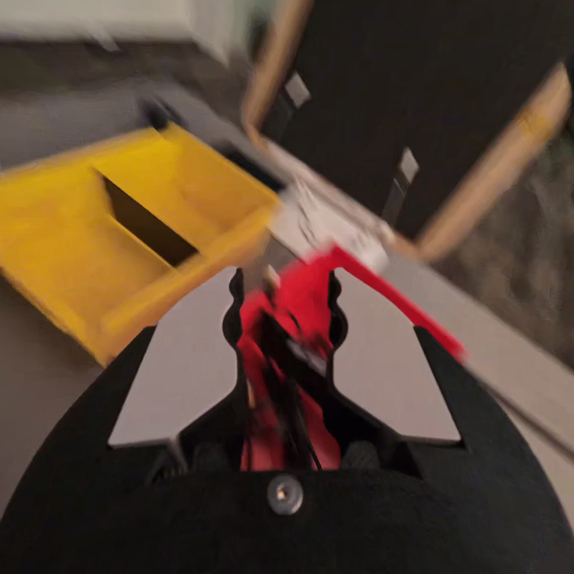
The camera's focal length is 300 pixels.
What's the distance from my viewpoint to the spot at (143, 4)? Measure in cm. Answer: 253.0
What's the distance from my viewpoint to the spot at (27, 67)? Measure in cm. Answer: 192.4
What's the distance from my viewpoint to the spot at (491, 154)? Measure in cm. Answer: 32.6
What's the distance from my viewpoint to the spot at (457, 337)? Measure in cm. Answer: 50.6
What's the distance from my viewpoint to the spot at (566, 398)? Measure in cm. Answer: 48.9
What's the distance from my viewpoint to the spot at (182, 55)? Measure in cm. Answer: 270.3
